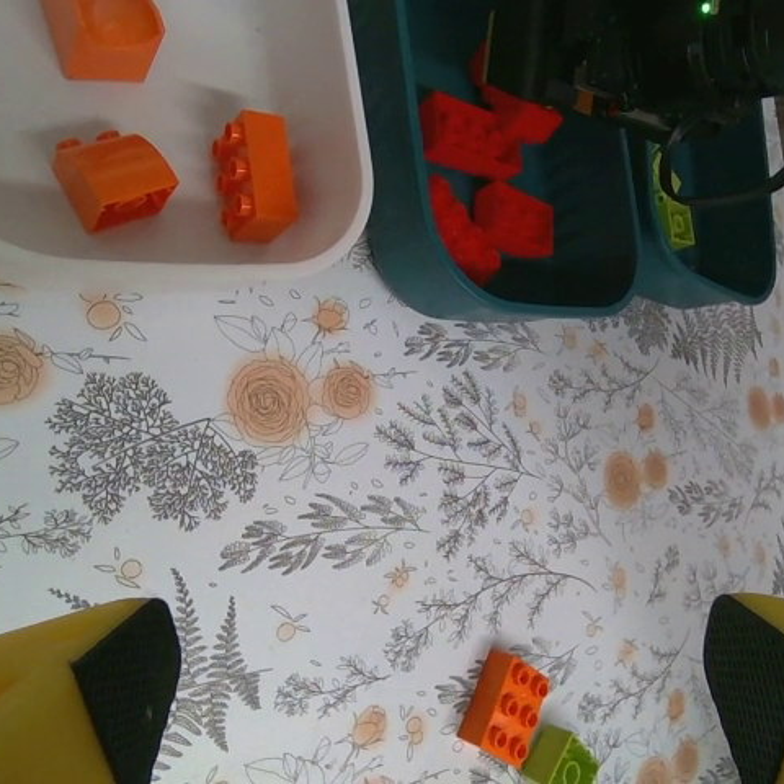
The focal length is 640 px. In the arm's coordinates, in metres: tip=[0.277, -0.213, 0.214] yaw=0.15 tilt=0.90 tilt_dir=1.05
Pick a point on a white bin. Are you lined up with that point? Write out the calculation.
White bin: at (316, 245)
Spot straight below the gripper: (124, 569)
Offset right in the picture ≈ 0.050 m
Offset up in the picture ≈ 0.128 m
Picture right, in the arm's axes = (cos(yaw), sin(yaw)) = (cos(0.15), sin(0.15)) = (0.989, 0.149)
Picture up, in the arm's axes = (-sin(yaw), cos(yaw)) = (-0.149, 0.989)
Move = offset right × picture right + offset up × picture up = 0.050 × (0.989, 0.149) + 0.128 × (-0.149, 0.989) = (0.030, 0.134) m
Target = tip + move = (0.277, -0.213) + (0.030, 0.134) = (0.307, -0.079) m
Length of the move = √(0.030² + 0.134²) = 0.137 m
Lined up (within 0.02 m)? 0.137 ≥ 0.02, so no
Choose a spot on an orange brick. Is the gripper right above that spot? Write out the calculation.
Orange brick: at (505, 701)
Spot straight below the gripper: (124, 569)
Offset right in the picture ≈ 0.182 m
Offset up in the picture ≈ -0.073 m
Picture right, in the arm's axes = (cos(yaw), sin(yaw)) = (cos(0.15), sin(0.15)) = (0.989, 0.149)
Picture up, in the arm's axes = (-sin(yaw), cos(yaw)) = (-0.149, 0.989)
Move = offset right × picture right + offset up × picture up = 0.182 × (0.989, 0.149) + (-0.073) × (-0.149, 0.989) = (0.191, -0.045) m
Target = tip + move = (0.277, -0.213) + (0.191, -0.045) = (0.468, -0.258) m
Length of the move = √(0.191² + (-0.045)²) = 0.196 m
Lined up (within 0.02 m)? 0.196 ≥ 0.02, so no
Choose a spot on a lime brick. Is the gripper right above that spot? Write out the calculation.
Lime brick: at (561, 755)
Spot straight below the gripper: (124, 569)
Offset right in the picture ≈ 0.221 m
Offset up in the picture ≈ -0.107 m
Picture right, in the arm's axes = (cos(yaw), sin(yaw)) = (cos(0.15), sin(0.15)) = (0.989, 0.149)
Picture up, in the arm's axes = (-sin(yaw), cos(yaw)) = (-0.149, 0.989)
Move = offset right × picture right + offset up × picture up = 0.221 × (0.989, 0.149) + (-0.107) × (-0.149, 0.989) = (0.235, -0.073) m
Target = tip + move = (0.277, -0.213) + (0.235, -0.073) = (0.512, -0.286) m
Length of the move = √(0.235² + (-0.073)²) = 0.246 m
Lined up (within 0.02 m)? 0.246 ≥ 0.02, so no
